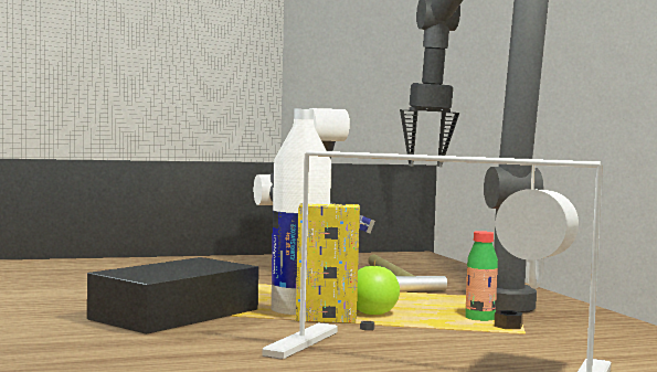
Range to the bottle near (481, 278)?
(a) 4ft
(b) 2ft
(a) 4ft
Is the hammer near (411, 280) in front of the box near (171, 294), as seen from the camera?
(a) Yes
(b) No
(b) No
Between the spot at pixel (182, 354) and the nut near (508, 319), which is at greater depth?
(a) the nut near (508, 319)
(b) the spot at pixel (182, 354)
(a) the nut near (508, 319)
